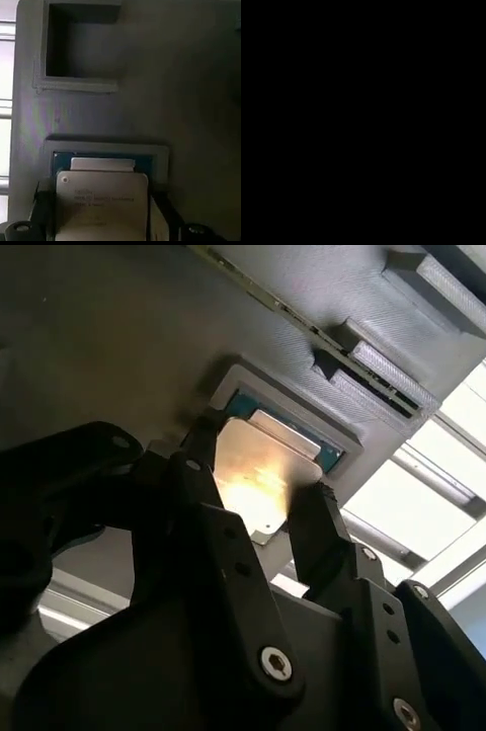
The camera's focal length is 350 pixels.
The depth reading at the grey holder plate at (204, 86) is 0.174 m.
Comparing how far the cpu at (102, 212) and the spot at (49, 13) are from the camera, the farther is the cpu at (102, 212).
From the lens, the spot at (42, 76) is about 0.127 m away.
